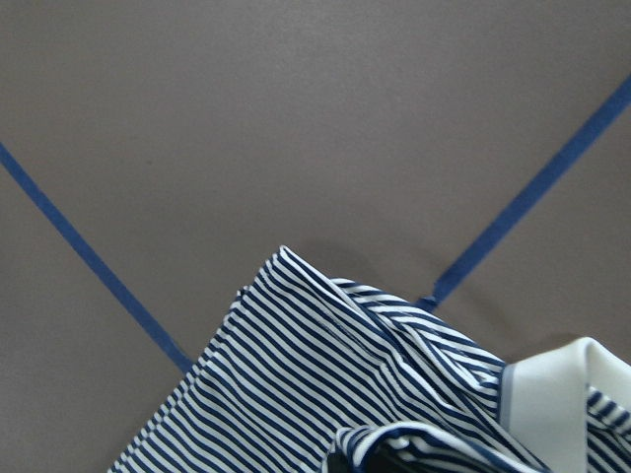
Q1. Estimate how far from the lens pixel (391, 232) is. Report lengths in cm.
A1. 25.4 centimeters.

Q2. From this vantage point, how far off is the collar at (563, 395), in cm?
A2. 22.0 centimeters.

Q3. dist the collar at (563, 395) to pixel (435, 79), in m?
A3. 0.177 meters.

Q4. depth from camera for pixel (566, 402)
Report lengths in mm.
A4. 219 millimeters.

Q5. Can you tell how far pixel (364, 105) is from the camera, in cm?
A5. 26.5 centimeters.

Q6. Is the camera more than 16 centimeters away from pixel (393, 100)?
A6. Yes.

